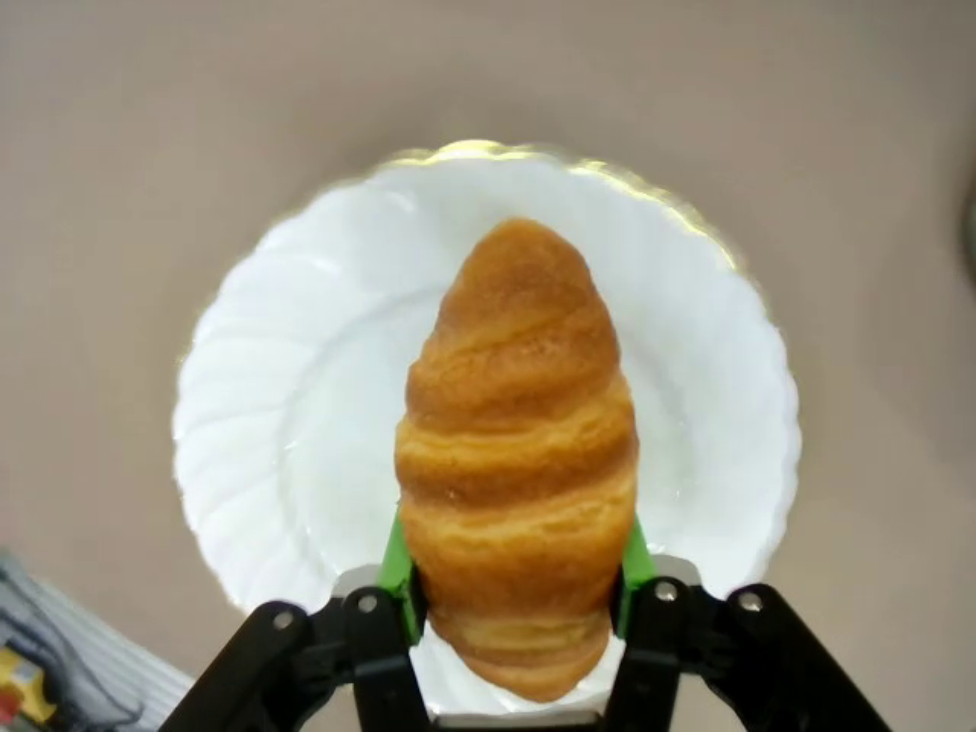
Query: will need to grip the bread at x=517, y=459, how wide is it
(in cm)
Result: 5.0
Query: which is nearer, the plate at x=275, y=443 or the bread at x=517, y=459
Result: bread
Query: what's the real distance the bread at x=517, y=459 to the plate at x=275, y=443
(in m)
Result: 0.109
